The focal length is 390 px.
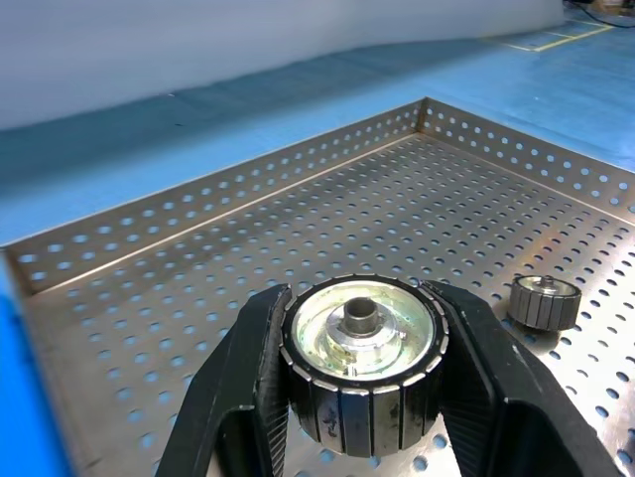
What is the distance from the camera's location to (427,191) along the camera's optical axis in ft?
1.212

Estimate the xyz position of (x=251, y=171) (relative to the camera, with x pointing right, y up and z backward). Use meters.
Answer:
(-0.058, 0.060, -0.338)

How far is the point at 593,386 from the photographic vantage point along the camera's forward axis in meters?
0.218

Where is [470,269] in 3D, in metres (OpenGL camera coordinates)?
(0.112, -0.021, -0.288)

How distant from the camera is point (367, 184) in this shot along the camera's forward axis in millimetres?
377

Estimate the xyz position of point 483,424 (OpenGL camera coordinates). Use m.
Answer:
(0.026, -0.029, -0.062)

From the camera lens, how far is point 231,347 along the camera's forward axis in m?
0.070

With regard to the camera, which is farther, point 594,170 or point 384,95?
point 384,95

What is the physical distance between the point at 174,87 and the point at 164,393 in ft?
1.761

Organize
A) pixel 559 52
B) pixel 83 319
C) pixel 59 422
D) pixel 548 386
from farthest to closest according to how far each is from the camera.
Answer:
pixel 559 52, pixel 83 319, pixel 59 422, pixel 548 386

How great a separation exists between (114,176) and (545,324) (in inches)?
15.73

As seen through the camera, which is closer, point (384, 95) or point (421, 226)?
point (421, 226)

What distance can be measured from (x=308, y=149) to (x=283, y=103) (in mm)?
204

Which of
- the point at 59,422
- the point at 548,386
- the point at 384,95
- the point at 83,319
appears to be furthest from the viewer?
the point at 384,95

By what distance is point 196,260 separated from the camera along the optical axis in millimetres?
293

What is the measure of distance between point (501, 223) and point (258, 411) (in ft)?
1.057

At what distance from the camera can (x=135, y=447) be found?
0.617 feet

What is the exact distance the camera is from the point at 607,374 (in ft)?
0.736

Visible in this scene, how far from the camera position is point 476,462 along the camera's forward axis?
2.66 inches

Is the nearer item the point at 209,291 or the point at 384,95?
the point at 209,291

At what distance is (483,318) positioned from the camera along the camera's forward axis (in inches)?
2.89

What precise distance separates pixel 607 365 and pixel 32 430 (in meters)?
0.306
